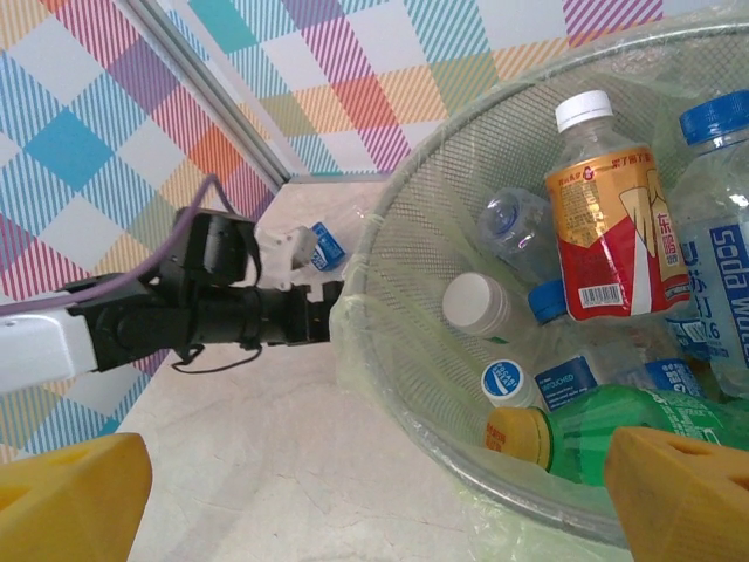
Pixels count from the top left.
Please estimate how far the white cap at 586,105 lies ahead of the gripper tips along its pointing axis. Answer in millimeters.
Approximately 212 millimeters.
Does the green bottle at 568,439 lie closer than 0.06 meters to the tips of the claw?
No
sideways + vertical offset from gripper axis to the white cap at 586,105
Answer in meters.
The sideways and vertical offset from the gripper's axis to the white cap at 586,105 is 0.122 meters to the right and 0.048 meters up.
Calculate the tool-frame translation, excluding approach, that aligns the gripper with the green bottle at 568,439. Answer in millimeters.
Move 84 millimeters to the right and 75 millimeters down.
